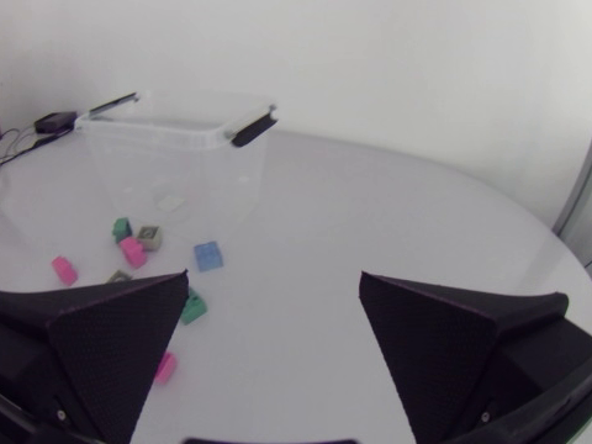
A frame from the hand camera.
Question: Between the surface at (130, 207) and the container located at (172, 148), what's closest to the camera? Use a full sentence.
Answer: Comparing the surface at (130, 207) with the container located at (172, 148), the nearer to the camera is the container located at (172, 148).

